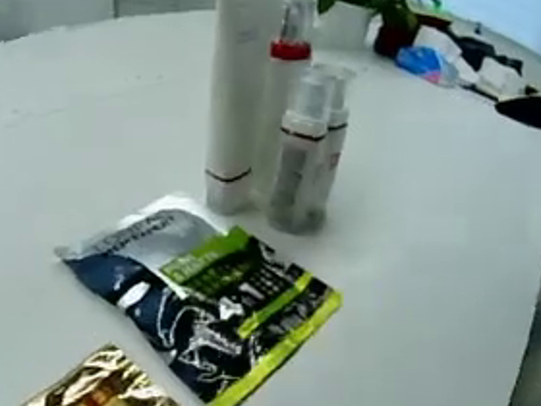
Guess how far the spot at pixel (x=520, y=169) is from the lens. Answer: 563 mm.
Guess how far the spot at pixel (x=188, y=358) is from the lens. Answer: 201 mm.
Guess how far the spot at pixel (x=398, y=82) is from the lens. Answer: 812 mm.
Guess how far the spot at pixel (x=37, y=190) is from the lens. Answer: 312 mm.
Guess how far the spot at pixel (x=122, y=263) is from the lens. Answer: 248 mm.
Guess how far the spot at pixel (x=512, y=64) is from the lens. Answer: 1279 mm.
